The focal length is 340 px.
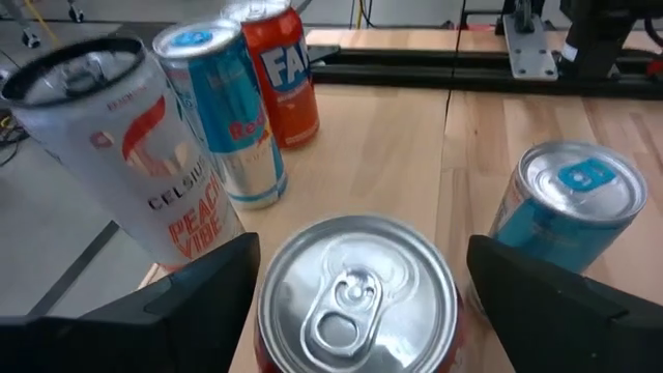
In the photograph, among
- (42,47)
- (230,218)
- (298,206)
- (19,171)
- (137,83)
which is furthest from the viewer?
(42,47)

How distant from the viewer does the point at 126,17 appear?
3.18 meters

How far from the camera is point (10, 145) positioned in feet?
6.52

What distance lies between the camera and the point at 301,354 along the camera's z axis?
0.08m

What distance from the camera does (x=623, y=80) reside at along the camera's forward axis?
1.273 ft

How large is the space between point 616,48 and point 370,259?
445 millimetres

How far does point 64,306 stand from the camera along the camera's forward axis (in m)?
1.25

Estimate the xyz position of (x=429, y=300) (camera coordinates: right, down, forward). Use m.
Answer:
(0.025, 0.029, 0.089)

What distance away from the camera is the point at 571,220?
0.473 feet

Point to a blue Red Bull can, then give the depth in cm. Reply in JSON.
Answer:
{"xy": [233, 114], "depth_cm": 21.1}

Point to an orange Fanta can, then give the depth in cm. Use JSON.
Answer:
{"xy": [280, 77], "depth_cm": 26.4}

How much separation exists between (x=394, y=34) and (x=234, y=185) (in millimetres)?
428

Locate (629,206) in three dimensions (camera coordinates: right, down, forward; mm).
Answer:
(128, 7, 143)

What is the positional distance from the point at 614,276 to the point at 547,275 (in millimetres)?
251

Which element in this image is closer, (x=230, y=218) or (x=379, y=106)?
(x=230, y=218)

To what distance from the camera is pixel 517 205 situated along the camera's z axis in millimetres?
163

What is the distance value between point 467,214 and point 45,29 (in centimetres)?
414.1

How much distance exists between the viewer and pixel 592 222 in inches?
5.57
